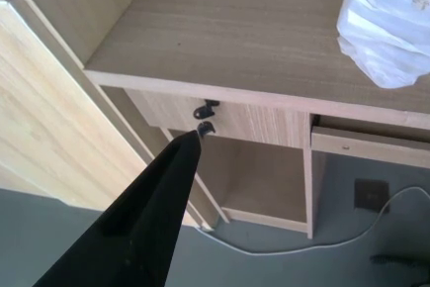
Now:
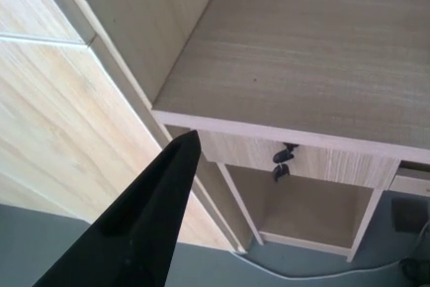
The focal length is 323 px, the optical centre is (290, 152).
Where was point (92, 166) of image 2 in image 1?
[46, 133]
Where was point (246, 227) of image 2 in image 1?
[209, 203]
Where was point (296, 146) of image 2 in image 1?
[217, 104]
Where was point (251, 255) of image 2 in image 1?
[218, 233]
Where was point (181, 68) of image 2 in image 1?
[114, 35]
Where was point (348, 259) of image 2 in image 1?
[309, 235]
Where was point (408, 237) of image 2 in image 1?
[368, 215]
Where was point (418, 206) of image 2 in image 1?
[380, 186]
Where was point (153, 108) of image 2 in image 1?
[85, 68]
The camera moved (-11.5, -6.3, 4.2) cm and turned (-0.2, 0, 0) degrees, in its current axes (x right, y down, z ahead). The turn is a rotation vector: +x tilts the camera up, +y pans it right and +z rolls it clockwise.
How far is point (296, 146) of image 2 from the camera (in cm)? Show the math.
Match in image 1: (217, 104)
Lens distortion: small
Corrected for the turn = (217, 104) rotated by (0.2, 0, 0) degrees = (217, 103)
Shift in x = 217 - 296 = -79 px
Pixels from centre = 217 - 290 = -73 px
Depth = (focal length × move right - pixels from centre × move ahead) / shift = (323 × (-11.5) - (-73) × 4.2) / (-79) = (-3714.5 - (-306.6)) / (-79) = -3407.9 / (-79) = 43.1 cm
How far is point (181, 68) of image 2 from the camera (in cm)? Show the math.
Match in image 1: (114, 35)
Lens distortion: small
Corrected for the turn = (114, 35) rotated by (0.2, 0, 0) degrees = (114, 34)
Shift in x = 114 - 181 = -67 px
Pixels from centre = 114 - 290 = -176 px
Depth = (focal length × move right - pixels from centre × move ahead) / shift = (323 × (-11.5) - (-176) × 4.2) / (-67) = (-3714.5 - (-739.2)) / (-67) = -2975.3 / (-67) = 44.4 cm
